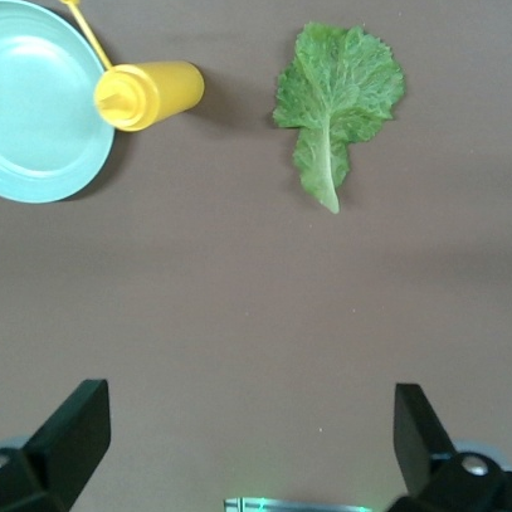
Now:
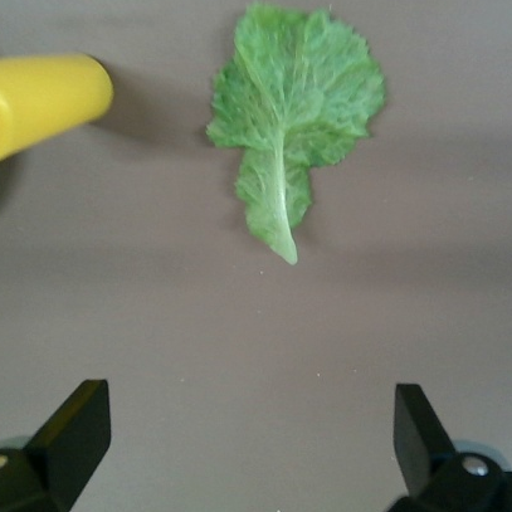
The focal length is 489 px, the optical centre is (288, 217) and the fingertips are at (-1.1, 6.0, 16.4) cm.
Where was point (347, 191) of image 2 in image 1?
[377, 161]
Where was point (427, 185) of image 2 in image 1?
[437, 157]
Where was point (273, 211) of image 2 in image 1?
[321, 173]
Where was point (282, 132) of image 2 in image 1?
[328, 115]
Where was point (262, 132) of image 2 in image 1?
[313, 116]
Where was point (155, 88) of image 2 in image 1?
[234, 85]
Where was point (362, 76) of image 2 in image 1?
[388, 74]
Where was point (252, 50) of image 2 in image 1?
[307, 56]
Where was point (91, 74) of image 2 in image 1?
[191, 75]
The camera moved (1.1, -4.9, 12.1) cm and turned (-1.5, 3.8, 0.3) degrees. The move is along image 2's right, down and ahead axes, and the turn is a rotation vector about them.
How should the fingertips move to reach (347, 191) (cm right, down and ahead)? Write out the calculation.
Same point in image 1: (377, 161)
Lens distortion: small
With the camera's turn undone = (377, 161) rotated by (1.5, -3.8, -0.3) degrees = (344, 148)
Disparity in y = 148 - 191 = -43 px
Pixels from centre = 148 - 217 = -69 px
Depth = (focal length * move down - pixels from centre * move ahead) / disparity = (489 * (-4.9) - (-69) * 12.1) / (-43) = (-2396.1 - (-834.9)) / (-43) = -1561.2 / (-43) = 36.3 cm
Right of the camera = (x - centre x) * depth / focal length = (347 - 288) * 36.3 / 489 = 4.4 cm
Down from the camera = (y - centre y) * depth / focal length = (191 - 217) * 36.3 / 489 = -1.9 cm
Offset = (right, down, depth) - fingertips = (4.4, -1.9, 36.3) - (-1.1, 6.0, 16.4) = (5.5, -7.9, 19.9) cm
Between the fingers? no
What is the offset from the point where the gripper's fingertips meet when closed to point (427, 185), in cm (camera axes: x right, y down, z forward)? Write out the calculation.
Same point in image 1: (437, 157)
Lens distortion: small
With the camera's turn undone = (437, 157) rotated by (1.5, -3.8, -0.3) degrees = (402, 144)
Disparity in y = 144 - 185 = -41 px
Pixels from centre = 144 - 217 = -73 px
Depth = (focal length * move down - pixels from centre * move ahead) / disparity = (489 * (-4.9) - (-73) * 12.1) / (-41) = (-2396.1 - (-883.3)) / (-41) = -1512.8 / (-41) = 36.9 cm
Right of the camera = (x - centre x) * depth / focal length = (427 - 288) * 36.9 / 489 = 10.5 cm
Down from the camera = (y - centre y) * depth / focal length = (185 - 217) * 36.9 / 489 = -2.4 cm
Offset = (right, down, depth) - fingertips = (10.5, -2.4, 36.9) - (-1.1, 6.0, 16.4) = (11.6, -8.4, 20.5) cm
Between the fingers? no
